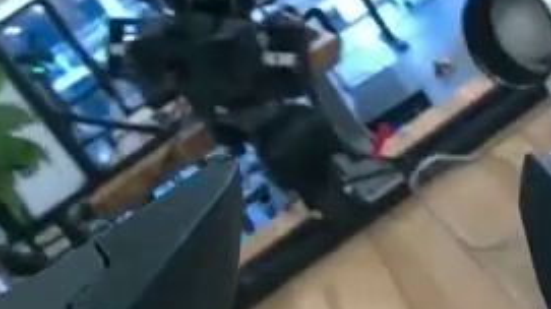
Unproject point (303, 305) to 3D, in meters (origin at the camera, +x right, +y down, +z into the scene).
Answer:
(0.031, 0.153, 0.699)

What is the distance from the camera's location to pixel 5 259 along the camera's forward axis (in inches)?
26.14

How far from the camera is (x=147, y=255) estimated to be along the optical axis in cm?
7.4

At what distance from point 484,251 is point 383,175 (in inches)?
7.85

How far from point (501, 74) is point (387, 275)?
224 millimetres

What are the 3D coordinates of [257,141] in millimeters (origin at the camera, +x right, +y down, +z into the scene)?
(-18, -15, 713)

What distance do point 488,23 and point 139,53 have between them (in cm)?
33.0

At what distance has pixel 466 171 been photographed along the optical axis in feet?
2.347

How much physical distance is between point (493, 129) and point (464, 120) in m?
0.041

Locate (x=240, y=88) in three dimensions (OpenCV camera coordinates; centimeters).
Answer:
(-2.7, -5.5, 54.4)

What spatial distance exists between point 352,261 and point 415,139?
0.227 meters

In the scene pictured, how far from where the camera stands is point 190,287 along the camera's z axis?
78mm

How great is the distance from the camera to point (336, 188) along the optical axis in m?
0.759

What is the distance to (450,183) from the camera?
71.7cm

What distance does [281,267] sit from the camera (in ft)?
2.519

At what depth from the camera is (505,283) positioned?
53.1 centimetres

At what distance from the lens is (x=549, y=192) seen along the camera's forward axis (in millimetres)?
96
